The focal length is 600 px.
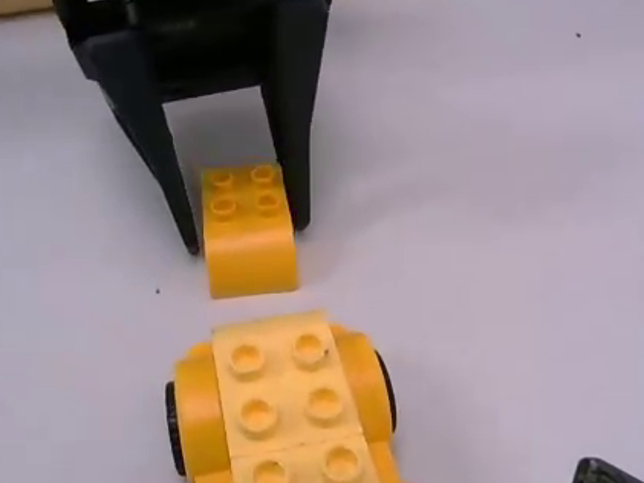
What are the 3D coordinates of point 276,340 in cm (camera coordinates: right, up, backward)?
(-1.2, -2.6, -15.5)

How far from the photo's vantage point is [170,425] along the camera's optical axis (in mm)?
152

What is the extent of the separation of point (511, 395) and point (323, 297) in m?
0.071

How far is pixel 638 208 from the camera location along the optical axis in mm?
257

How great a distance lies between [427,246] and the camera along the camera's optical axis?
0.237 meters

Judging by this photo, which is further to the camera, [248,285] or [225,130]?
[225,130]

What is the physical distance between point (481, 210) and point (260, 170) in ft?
0.304

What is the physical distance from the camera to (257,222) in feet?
0.700

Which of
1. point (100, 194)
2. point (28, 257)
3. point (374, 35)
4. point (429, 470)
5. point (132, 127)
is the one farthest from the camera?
point (374, 35)

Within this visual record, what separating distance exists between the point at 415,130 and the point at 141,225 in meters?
0.136

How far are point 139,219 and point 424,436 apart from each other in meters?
0.141

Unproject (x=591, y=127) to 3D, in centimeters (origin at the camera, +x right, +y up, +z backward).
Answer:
(12.7, 5.3, -29.7)

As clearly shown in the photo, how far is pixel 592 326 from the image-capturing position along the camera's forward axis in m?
0.212

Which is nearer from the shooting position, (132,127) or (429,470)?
(429,470)

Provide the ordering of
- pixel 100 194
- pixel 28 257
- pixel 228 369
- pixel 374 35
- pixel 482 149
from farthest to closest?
pixel 374 35, pixel 482 149, pixel 100 194, pixel 28 257, pixel 228 369

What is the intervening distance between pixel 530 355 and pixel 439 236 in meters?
0.060

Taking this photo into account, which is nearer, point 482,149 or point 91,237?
point 91,237

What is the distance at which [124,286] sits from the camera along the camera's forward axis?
8.58 inches

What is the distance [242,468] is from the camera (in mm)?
130

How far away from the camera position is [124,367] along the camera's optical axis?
0.193 meters

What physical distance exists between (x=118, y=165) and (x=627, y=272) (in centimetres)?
21.4

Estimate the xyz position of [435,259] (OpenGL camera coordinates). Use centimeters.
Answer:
(4.3, -0.7, -23.2)

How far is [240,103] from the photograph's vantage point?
307mm
